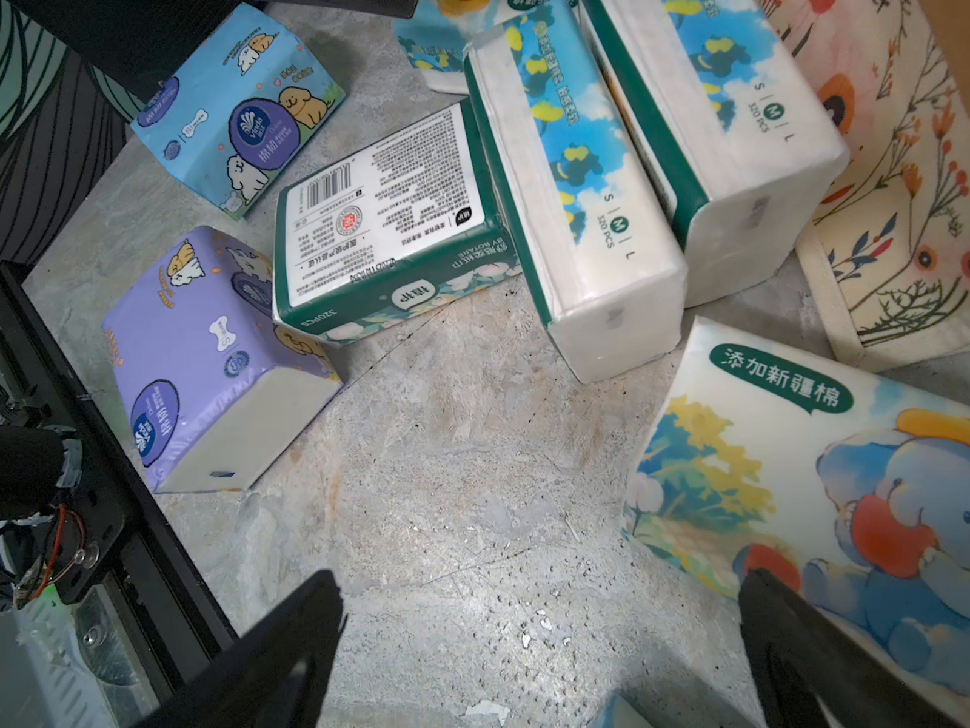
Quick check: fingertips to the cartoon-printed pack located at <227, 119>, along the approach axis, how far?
Along the gripper's pointing direction, the cartoon-printed pack located at <227, 119> lies ahead of the fingertips by 27.1 centimeters.

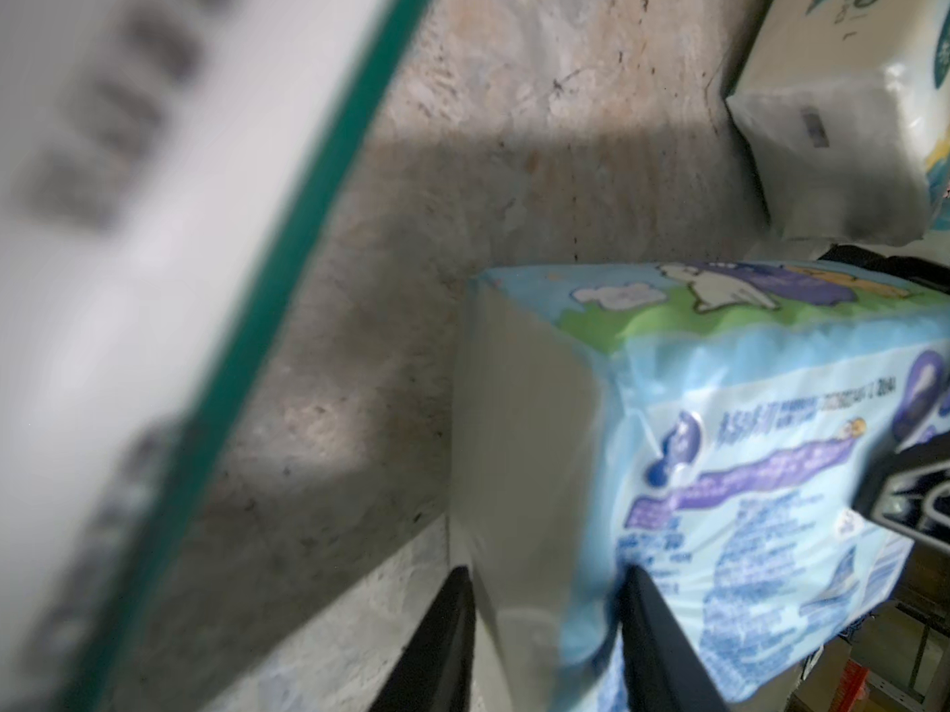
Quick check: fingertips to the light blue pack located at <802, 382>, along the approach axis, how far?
Along the gripper's pointing direction, the light blue pack located at <802, 382> lies ahead of the fingertips by 1.6 centimeters.

